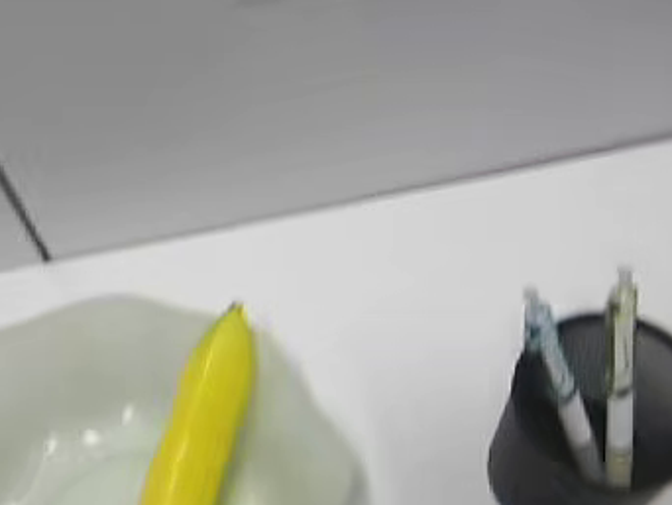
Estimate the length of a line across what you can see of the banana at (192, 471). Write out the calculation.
Physical span ≈ 3.3 cm
Endpoints: (154, 459), (225, 482)
Span in pixels = sqrt((225 - 154)^2 + (482 - 459)^2) = 75 px
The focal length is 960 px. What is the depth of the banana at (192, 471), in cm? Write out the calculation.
Distance = focal length * physical span / span in pixels = 960 * 3.3 / 75 = 42.2 cm
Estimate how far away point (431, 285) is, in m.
0.529
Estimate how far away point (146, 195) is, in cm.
51.0
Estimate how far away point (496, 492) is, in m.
0.464
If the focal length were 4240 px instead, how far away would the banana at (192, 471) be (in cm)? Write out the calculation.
Distance = focal length * physical span / span in pixels = 4240 * 3.3 / 75 = 186.6 cm
